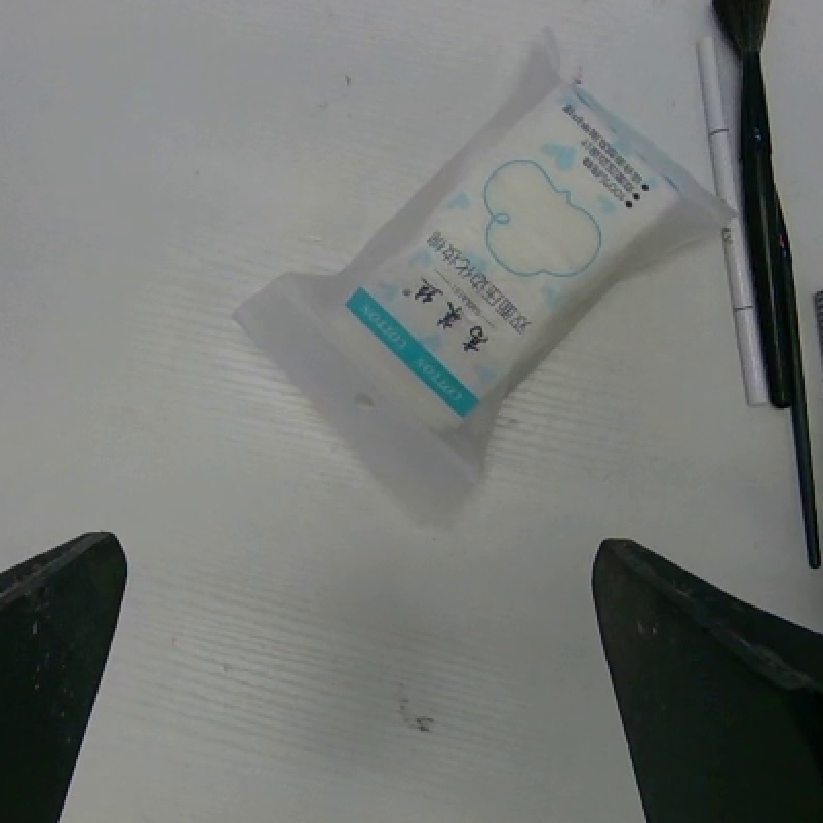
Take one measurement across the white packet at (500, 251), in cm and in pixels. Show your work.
True size ≈ 16.0 cm
Endpoints: (331, 421), (627, 125)
Apparent size = √((627 − 331)² + (421 − 125)²) = 419 px
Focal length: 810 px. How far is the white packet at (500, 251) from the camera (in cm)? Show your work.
Depth = focal length × true size / apparent size = 810 × 16.0 / 419 = 30.9 cm
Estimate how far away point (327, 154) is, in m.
0.330
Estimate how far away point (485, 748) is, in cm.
33.1
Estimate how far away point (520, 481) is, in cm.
33.0
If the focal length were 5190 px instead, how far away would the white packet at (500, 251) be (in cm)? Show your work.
Depth = focal length × true size / apparent size = 5190 × 16.0 / 419 = 198.2 cm
